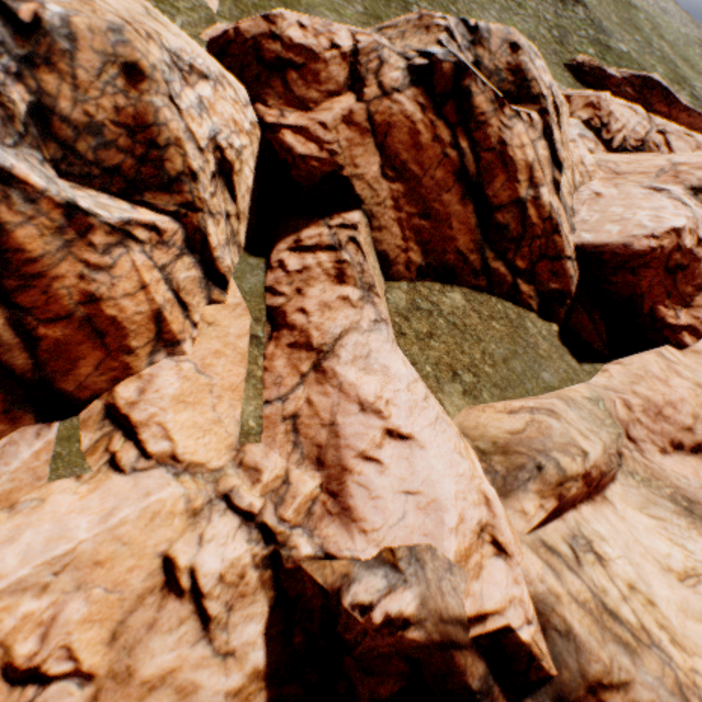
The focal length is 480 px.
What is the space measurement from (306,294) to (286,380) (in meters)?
2.95

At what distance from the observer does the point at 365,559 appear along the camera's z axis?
10.9 meters

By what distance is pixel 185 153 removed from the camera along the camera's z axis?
41.1ft

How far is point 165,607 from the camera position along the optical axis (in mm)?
10383

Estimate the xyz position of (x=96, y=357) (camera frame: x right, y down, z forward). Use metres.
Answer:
(-5.79, 0.07, 11.87)

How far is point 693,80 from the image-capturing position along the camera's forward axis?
45062 mm

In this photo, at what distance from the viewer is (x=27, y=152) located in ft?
34.3

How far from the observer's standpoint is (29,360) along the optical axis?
11.0 m

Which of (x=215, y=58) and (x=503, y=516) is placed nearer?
(x=503, y=516)

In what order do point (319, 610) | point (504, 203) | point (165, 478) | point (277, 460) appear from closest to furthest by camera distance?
point (319, 610), point (165, 478), point (277, 460), point (504, 203)

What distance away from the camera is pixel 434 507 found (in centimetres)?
1166

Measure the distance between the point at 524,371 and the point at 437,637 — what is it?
32.6 feet

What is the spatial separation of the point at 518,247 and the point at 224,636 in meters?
15.8

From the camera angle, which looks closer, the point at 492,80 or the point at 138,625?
the point at 138,625

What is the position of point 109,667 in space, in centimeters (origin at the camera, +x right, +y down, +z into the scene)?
(-426, 562, 991)

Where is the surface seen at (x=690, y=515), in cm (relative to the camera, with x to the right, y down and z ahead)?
(1074, 514, 1493)

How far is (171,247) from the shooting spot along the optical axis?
12587 mm

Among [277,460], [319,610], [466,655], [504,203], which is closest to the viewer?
[466,655]

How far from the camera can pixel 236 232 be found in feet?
51.2

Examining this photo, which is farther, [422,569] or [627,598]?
[627,598]

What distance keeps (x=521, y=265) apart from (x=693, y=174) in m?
12.5

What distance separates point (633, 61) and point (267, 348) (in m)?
49.0

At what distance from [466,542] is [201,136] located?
40.0ft
